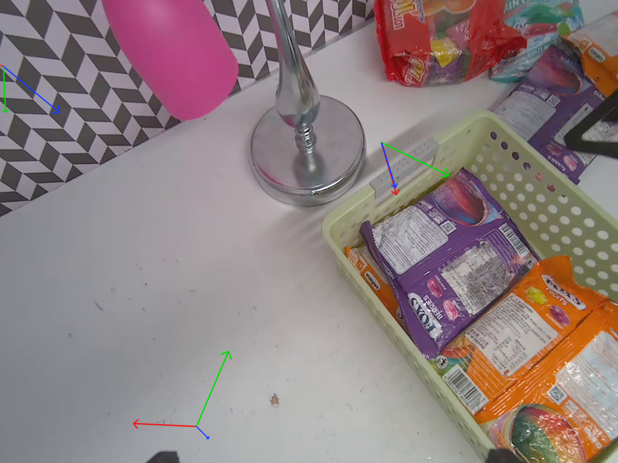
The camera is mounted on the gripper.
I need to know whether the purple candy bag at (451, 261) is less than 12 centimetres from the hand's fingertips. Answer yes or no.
no
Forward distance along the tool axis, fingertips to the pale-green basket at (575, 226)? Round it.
About 23 centimetres, forward only.
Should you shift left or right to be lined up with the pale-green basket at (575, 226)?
Should be right.
